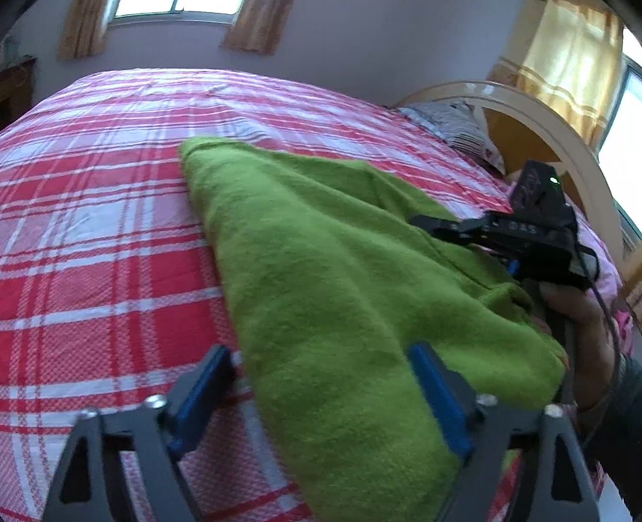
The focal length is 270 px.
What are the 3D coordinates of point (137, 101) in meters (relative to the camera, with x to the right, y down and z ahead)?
(-0.329, -0.296, 0.326)

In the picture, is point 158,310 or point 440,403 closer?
point 440,403

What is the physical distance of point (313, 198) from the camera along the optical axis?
6.19 inches

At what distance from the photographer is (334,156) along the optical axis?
1.101ft

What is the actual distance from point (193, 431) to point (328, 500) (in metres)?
0.050

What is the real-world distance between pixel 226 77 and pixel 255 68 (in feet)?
3.644

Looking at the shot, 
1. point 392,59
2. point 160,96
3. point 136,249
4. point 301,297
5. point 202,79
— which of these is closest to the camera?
point 301,297

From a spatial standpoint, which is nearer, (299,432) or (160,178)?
(299,432)

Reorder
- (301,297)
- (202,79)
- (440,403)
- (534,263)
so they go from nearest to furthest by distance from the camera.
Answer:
(440,403) → (301,297) → (534,263) → (202,79)

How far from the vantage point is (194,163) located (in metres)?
0.171

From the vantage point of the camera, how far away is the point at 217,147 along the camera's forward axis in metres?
0.187

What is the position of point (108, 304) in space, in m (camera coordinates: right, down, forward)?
(-0.106, 0.020, 0.099)

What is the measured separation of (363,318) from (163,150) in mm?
257

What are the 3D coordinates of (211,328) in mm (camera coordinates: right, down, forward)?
(-52, 32, 116)

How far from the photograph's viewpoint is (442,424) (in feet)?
0.226

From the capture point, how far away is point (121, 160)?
0.186 m

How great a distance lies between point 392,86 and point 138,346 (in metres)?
2.231

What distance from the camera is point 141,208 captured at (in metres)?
0.153

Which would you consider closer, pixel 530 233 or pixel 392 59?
pixel 530 233

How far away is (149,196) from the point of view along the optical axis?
0.540 ft

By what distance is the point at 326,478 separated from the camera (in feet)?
0.210

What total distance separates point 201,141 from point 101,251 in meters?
0.127

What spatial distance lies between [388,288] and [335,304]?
38 millimetres
